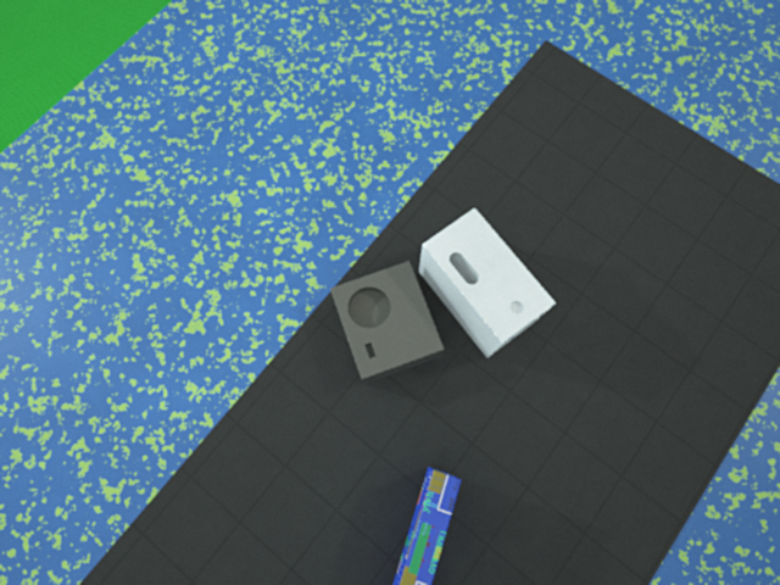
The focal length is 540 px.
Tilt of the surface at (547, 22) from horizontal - 0°
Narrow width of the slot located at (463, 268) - 0.010 metres
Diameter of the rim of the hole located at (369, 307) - 0.032 metres
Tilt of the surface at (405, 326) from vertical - 90°
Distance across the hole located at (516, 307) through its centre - 0.009 metres
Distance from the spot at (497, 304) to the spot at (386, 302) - 0.086 metres
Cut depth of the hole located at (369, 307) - 0.010 metres
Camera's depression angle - 74°
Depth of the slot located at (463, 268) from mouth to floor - 0.018 metres
